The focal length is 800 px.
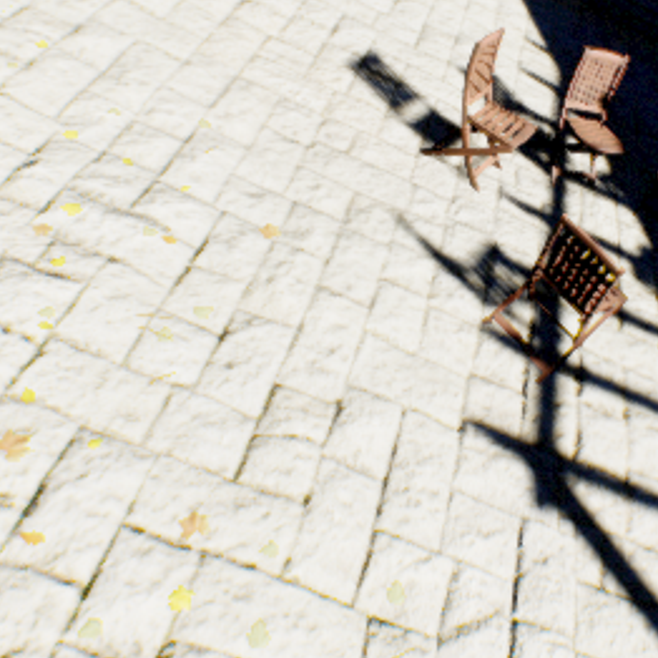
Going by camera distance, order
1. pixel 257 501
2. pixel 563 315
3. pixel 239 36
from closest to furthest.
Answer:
1. pixel 257 501
2. pixel 563 315
3. pixel 239 36

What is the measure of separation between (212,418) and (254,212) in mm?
1598

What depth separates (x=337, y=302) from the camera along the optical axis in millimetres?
5308

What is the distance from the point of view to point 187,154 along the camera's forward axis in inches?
224

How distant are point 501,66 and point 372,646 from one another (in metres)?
6.05

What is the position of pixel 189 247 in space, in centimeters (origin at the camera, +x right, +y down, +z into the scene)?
(-82, -54, 520)

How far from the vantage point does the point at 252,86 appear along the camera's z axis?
6415 millimetres

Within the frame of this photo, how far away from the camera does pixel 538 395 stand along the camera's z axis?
17.6 feet

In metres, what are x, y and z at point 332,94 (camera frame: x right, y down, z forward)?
(0.03, -2.00, 6.73)

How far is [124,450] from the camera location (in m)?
4.31

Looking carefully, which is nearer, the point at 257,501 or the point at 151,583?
the point at 151,583

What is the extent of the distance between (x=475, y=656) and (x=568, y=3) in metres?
8.67

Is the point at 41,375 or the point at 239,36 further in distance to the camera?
the point at 239,36

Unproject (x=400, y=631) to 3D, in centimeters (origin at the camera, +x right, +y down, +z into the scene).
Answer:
(38, 139, 417)

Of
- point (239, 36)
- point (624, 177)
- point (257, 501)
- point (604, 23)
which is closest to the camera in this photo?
point (257, 501)

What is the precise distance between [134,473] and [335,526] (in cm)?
100

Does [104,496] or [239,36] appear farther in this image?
[239,36]

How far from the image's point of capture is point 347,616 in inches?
163

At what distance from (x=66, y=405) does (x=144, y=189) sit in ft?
5.24

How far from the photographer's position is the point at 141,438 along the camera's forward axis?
437 cm

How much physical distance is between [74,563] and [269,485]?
3.00 ft

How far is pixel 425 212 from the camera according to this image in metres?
6.17

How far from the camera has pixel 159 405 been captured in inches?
177
